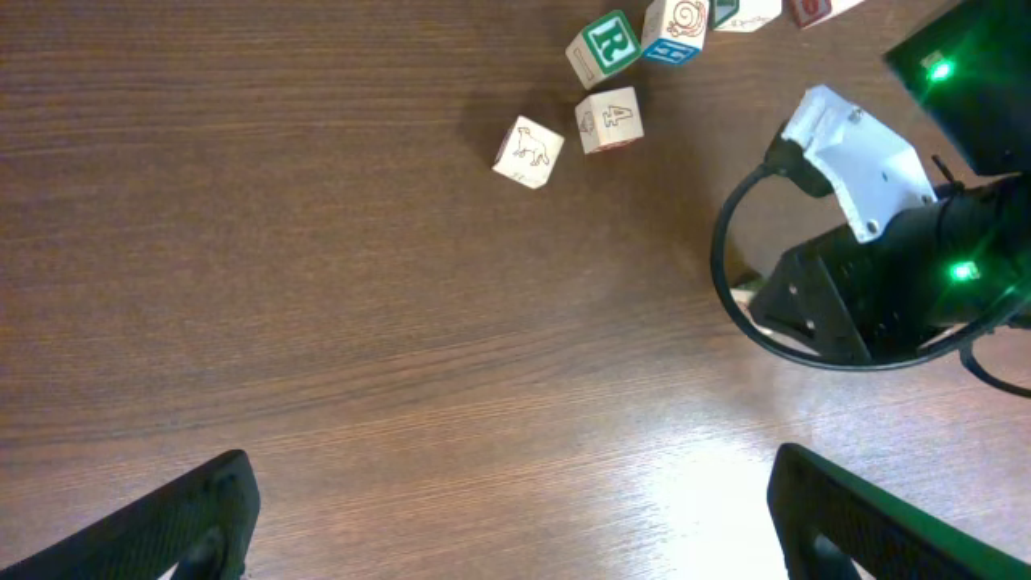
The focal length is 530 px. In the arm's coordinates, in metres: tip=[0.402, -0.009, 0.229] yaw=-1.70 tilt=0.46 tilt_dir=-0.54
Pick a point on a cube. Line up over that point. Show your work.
Cube: at (606, 111)
Spot straight below the gripper: (441, 329)
Error right in the image ≈ 0.095 m
Error up in the image ≈ 0.132 m
Image right, in the arm's axes = (cos(yaw), sin(yaw)) = (cos(-1.70), sin(-1.70)) = (-0.129, -0.992)
Image up, in the arm's axes = (-sin(yaw), cos(yaw)) = (0.992, -0.129)
Move = error right × image right + error up × image up = 0.095 × (-0.129, -0.992) + 0.132 × (0.992, -0.129) = (0.119, -0.111) m
New position = tip + move = (0.402, -0.009) + (0.119, -0.111) = (0.521, -0.120) m
Distance to move = √(0.119² + (-0.111)²) = 0.163 m
Lined up before moving (within 0.02 m)? 0.163 ≥ 0.02, so no
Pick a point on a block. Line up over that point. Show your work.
Block: at (603, 50)
Spot straight below the gripper: (441, 329)
Error right in the image ≈ 0.092 m
Error up in the image ≈ 0.168 m
Image right, in the arm's axes = (cos(yaw), sin(yaw)) = (cos(-1.70), sin(-1.70)) = (-0.129, -0.992)
Image up, in the arm's axes = (-sin(yaw), cos(yaw)) = (0.992, -0.129)
Move = error right × image right + error up × image up = 0.092 × (-0.129, -0.992) + 0.168 × (0.992, -0.129) = (0.155, -0.113) m
New position = tip + move = (0.402, -0.009) + (0.155, -0.113) = (0.557, -0.122) m
Distance to move = √(0.155² + (-0.113)²) = 0.192 m
Lined up before moving (within 0.02 m)? 0.192 ≥ 0.02, so no
